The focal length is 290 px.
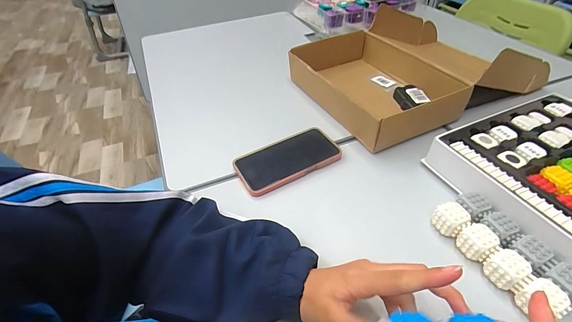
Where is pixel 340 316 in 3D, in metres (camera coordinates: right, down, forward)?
(0.043, 0.123, 0.230)

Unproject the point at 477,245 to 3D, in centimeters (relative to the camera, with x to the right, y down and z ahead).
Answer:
(21.9, 9.7, 33.4)

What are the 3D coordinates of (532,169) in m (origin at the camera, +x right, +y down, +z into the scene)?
(0.336, 0.011, 0.398)

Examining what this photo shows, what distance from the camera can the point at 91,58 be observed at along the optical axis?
6.887ft

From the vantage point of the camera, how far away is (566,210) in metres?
0.343

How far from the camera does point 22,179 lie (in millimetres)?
276

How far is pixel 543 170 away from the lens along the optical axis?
0.398 metres

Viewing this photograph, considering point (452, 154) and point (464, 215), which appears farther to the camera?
point (452, 154)

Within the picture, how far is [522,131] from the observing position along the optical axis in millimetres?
452

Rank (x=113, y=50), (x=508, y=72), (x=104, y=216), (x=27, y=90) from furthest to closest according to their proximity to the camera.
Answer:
(x=113, y=50) → (x=27, y=90) → (x=508, y=72) → (x=104, y=216)

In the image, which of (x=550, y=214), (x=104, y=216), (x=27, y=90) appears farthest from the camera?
(x=27, y=90)

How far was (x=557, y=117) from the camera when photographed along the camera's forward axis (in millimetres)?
476

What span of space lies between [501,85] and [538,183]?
257 mm

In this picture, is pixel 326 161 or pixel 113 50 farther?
pixel 113 50

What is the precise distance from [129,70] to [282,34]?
1.511 metres

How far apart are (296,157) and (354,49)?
0.382 metres

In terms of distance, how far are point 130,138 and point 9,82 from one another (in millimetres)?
1066

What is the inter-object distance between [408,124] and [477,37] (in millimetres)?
827

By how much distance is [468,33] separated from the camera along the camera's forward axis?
3.453 feet

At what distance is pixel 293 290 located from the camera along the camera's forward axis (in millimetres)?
277

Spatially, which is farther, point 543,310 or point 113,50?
point 113,50

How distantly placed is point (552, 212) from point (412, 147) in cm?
20.8

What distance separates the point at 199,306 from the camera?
29.0 centimetres
